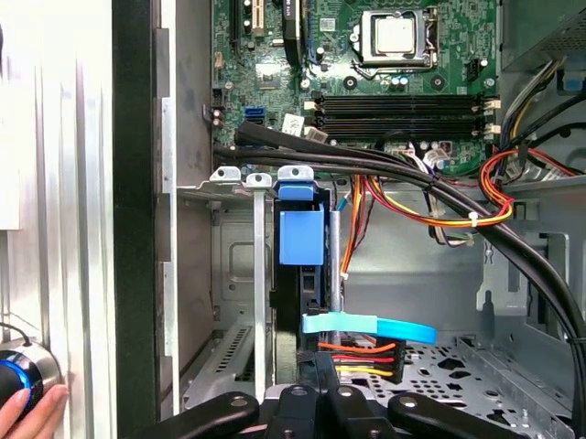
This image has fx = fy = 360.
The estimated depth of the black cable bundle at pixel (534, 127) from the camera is 29.3 centimetres.
